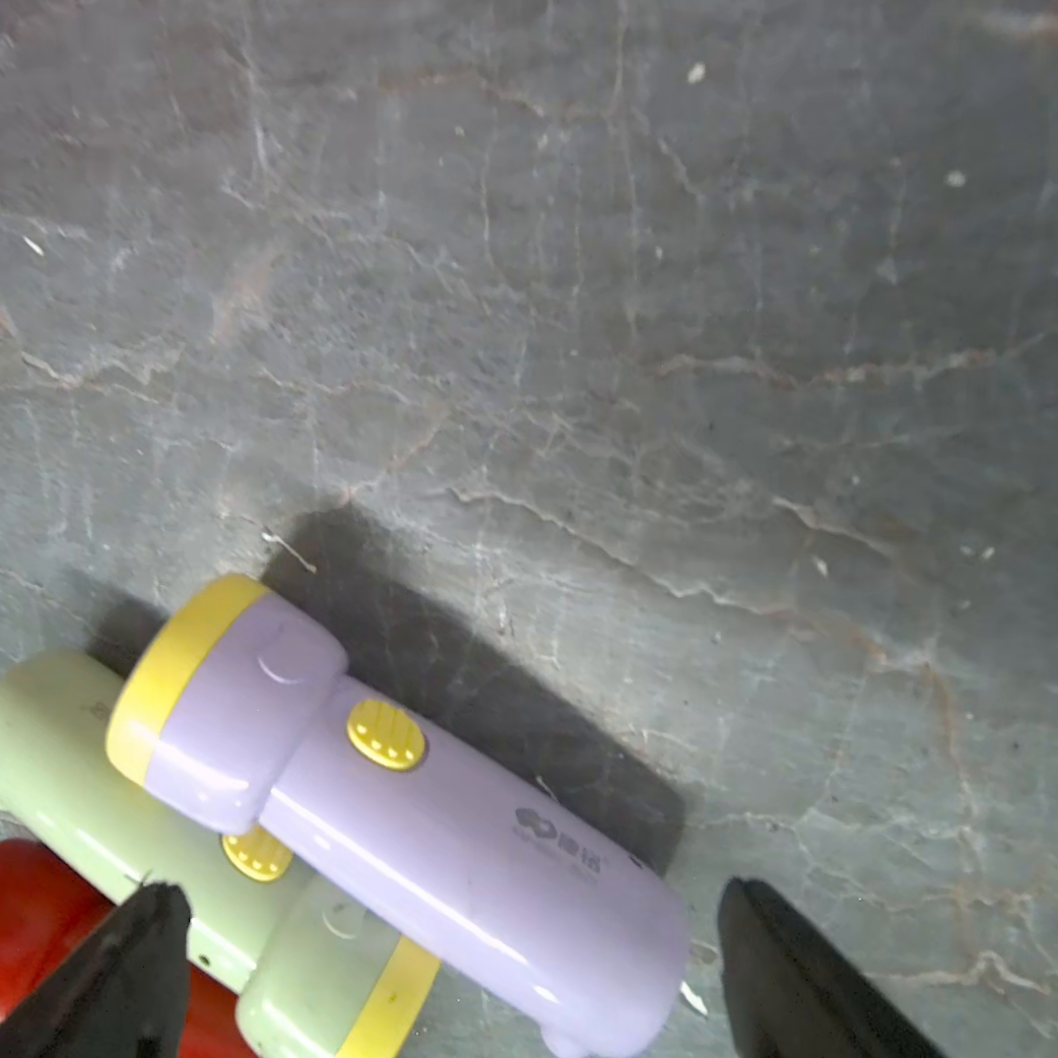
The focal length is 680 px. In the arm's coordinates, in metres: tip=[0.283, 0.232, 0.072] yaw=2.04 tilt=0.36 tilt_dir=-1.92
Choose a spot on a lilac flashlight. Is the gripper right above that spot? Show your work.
Lilac flashlight: pixel (408, 800)
Where the gripper would land: (531, 705)
Error right in the picture: about -0.019 m
Error up in the picture: about -0.007 m
Picture right, in the arm's axes = (cos(yaw), sin(yaw)) = (cos(2.04), sin(2.04)) = (-0.452, 0.892)
Picture up, in the arm's axes = (-sin(yaw), cos(yaw)) = (-0.892, -0.452)
Move = error right * picture right + error up * picture up = -0.019 * (-0.452, 0.892) + (-0.007) * (-0.892, -0.452) = (0.015, -0.014) m
New position = tip + move = (0.283, 0.232) + (0.015, -0.014) = (0.298, 0.218) m
Distance to move = sqrt(0.015^2 + (-0.014)^2) = 0.021 m
Lined up (within 0.02 m)? 0.021 >= 0.02, so no
